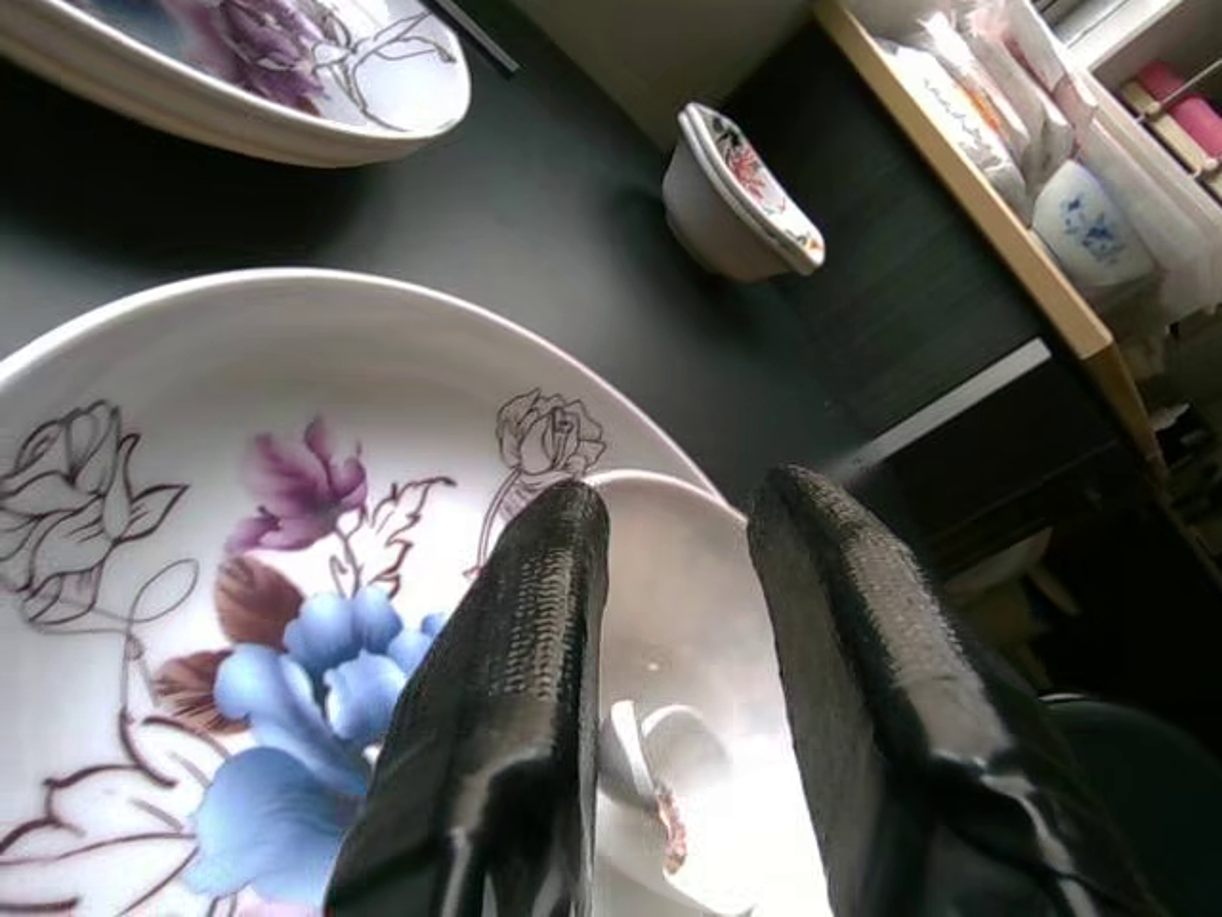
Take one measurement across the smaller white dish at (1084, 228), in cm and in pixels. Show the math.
Actual span ≈ 9.6 cm
Opposite edges: (1048, 180), (1123, 281)
Span in the image = sqrt((1123 - 1048)^2 + (281 - 180)^2) = 126 px
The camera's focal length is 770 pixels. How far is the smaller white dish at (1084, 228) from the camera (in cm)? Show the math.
Distance = focal length * actual span / span in the image = 770 * 9.6 / 126 = 58.7 cm
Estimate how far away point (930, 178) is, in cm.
56.3
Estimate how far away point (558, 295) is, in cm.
31.5
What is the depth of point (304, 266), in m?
0.209
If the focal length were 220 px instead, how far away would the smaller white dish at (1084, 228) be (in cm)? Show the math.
Distance = focal length * actual span / span in the image = 220 * 9.6 / 126 = 16.8 cm
